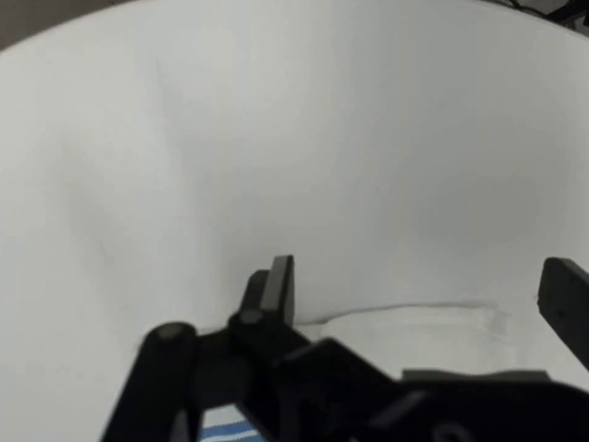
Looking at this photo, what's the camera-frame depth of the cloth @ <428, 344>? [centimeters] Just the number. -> 31.9
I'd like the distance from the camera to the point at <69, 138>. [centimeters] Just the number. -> 30.3
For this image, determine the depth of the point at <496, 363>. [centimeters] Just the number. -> 31.9
